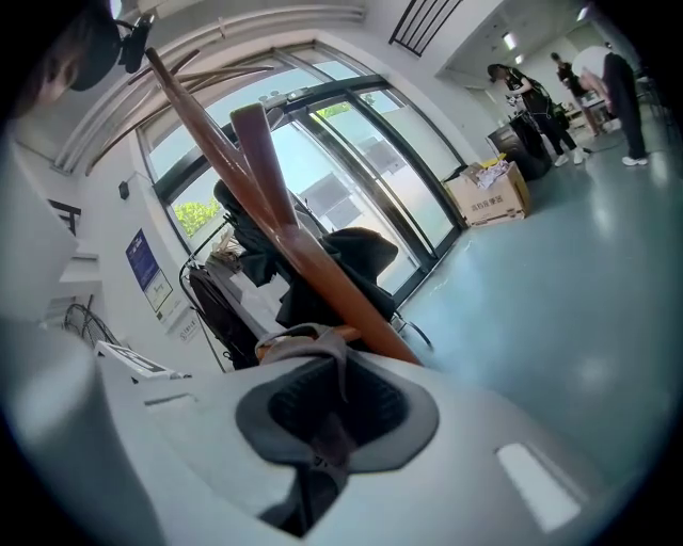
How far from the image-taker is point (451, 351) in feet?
2.649

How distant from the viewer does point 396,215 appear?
5.036ft

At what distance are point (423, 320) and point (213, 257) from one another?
5.020 ft

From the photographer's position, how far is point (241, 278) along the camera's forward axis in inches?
34.62

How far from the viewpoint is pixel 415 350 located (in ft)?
3.326

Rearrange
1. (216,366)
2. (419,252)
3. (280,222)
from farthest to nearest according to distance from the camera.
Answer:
(419,252) > (216,366) > (280,222)

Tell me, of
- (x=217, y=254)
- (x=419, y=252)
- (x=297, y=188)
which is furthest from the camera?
(x=419, y=252)

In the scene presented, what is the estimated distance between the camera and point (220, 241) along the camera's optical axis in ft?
2.914

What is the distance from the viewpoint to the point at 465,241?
153.5 cm

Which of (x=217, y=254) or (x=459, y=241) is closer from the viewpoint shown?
(x=217, y=254)

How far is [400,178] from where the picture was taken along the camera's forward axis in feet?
5.181

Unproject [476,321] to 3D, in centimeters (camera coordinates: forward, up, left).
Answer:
(82.1, -31.0, -83.5)

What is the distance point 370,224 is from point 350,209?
9.57 inches

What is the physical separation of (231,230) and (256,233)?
975 mm

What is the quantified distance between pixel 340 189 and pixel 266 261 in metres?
1.518

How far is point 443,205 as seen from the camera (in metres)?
1.691

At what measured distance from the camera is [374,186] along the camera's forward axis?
4.859ft

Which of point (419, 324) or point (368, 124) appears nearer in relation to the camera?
point (419, 324)

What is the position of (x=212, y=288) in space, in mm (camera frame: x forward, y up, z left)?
(751, -90, 724)

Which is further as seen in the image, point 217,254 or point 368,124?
point 368,124

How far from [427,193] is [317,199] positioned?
127.9 centimetres

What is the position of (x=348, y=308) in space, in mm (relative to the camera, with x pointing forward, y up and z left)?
(141, -32, -4)

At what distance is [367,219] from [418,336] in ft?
3.698
